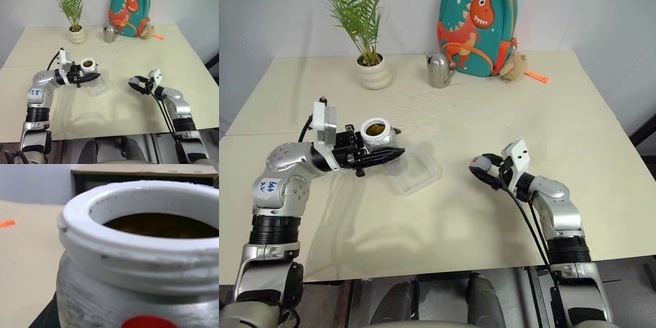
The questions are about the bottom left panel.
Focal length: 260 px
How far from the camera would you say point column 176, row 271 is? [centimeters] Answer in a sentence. Along the camera's viewing axis, point column 176, row 271 is 5.3 centimeters out.
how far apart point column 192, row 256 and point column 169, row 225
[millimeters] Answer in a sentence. Point column 192, row 256 and point column 169, row 225 are 20 millimeters apart.
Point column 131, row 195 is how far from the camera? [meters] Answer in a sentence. Point column 131, row 195 appears at a camera distance of 0.067 meters.
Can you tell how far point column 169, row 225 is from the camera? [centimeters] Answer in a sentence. In this image, the depth of point column 169, row 225 is roughly 7.1 centimeters.
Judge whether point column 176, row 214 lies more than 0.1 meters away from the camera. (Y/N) N
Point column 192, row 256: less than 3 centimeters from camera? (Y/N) N
